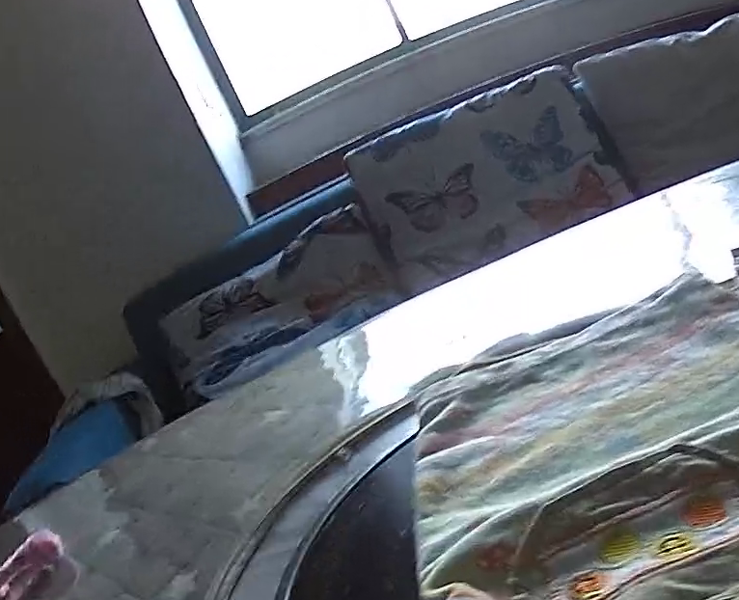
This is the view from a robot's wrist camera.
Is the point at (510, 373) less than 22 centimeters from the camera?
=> No.
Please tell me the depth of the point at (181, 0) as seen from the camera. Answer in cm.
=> It's 254.4 centimeters away.
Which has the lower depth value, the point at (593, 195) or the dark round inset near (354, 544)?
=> The dark round inset near (354, 544) is closer to the camera.
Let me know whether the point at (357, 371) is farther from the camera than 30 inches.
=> No.
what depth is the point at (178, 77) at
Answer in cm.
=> The depth is 195.8 centimeters.
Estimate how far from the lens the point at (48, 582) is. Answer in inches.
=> About 16.1 inches from the camera.
